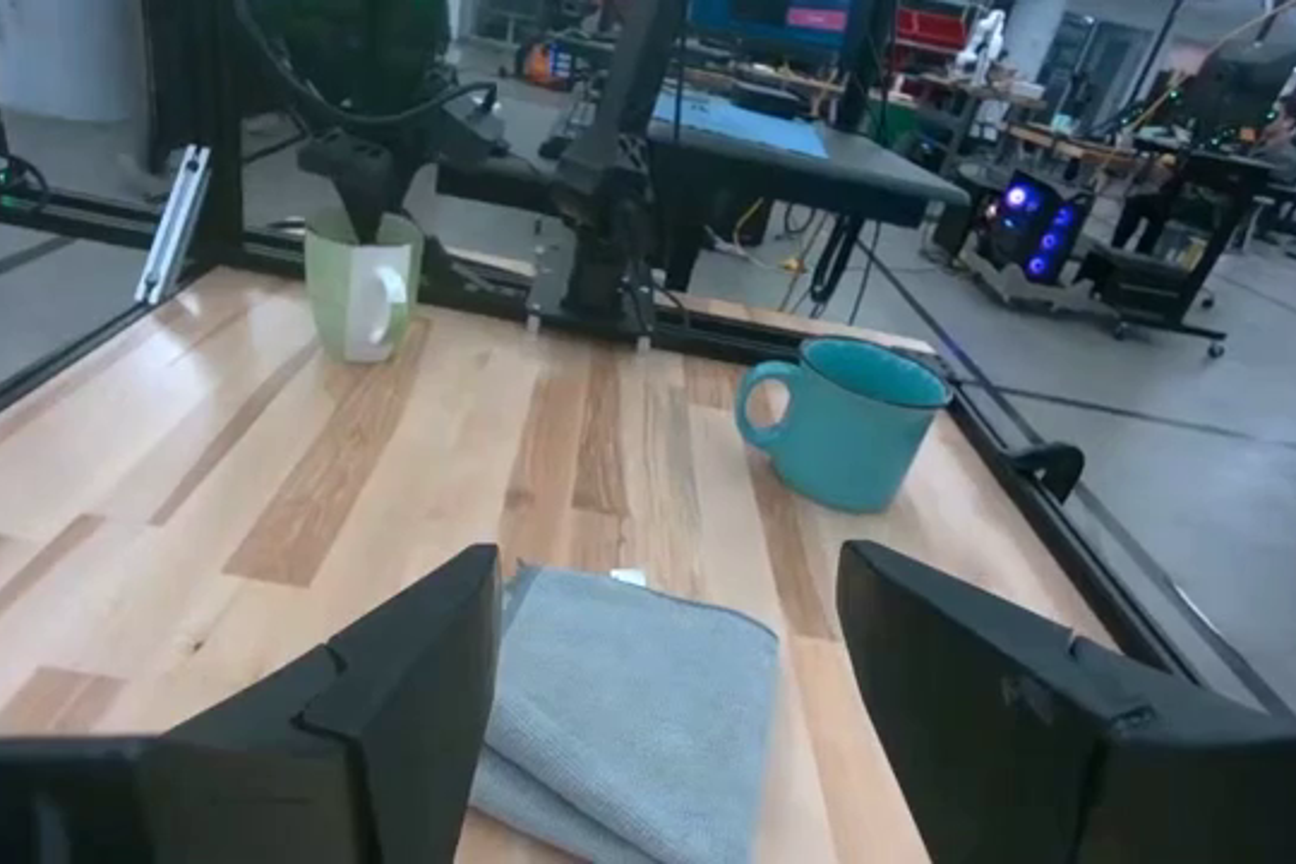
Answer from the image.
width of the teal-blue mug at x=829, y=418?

13.1 cm

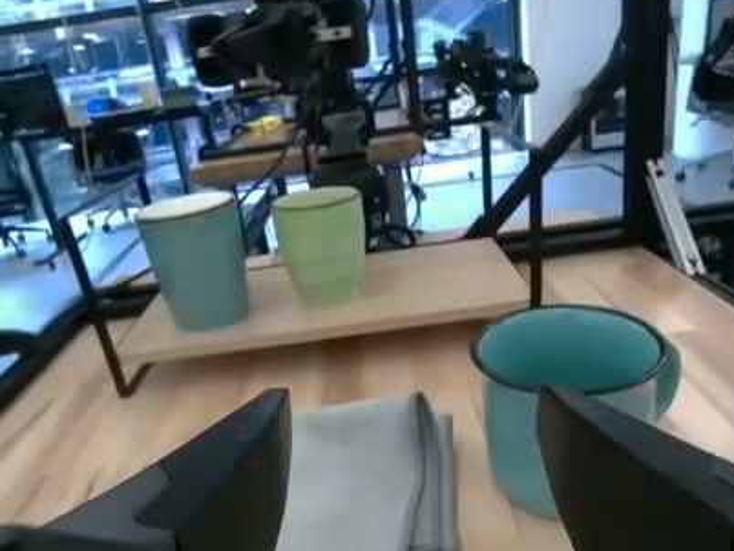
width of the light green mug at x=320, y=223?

7.9 cm

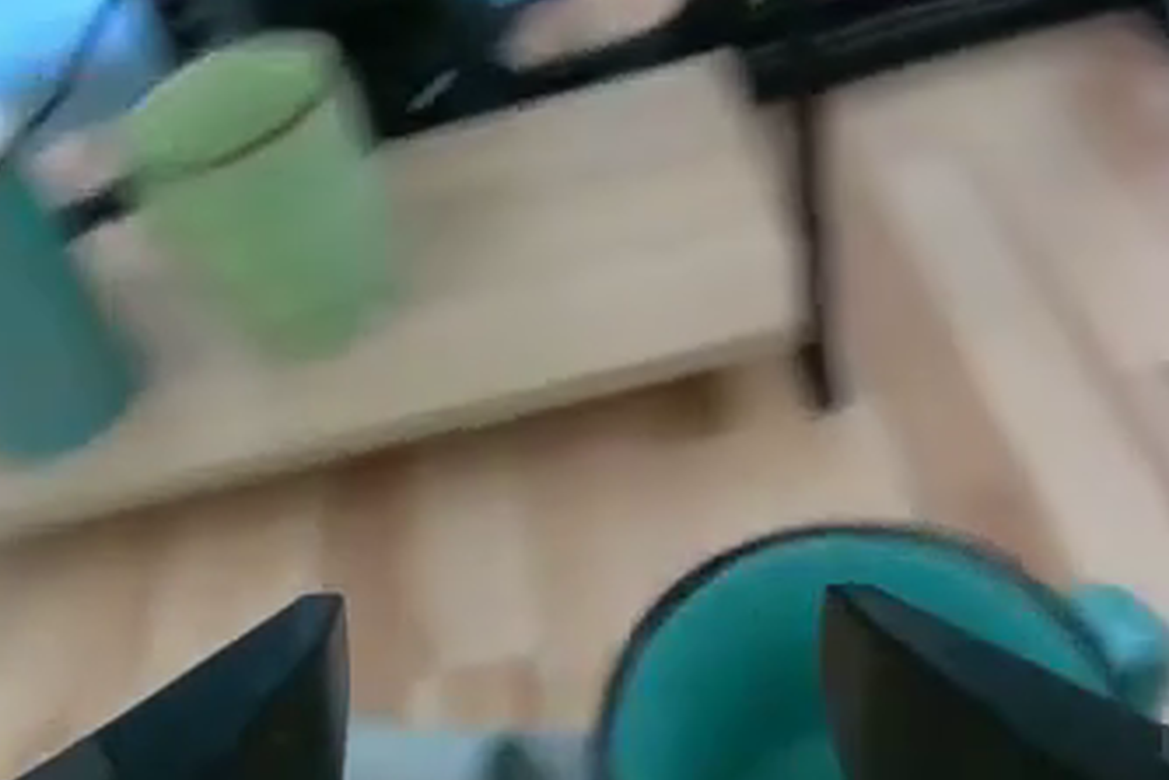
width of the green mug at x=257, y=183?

8.7 cm

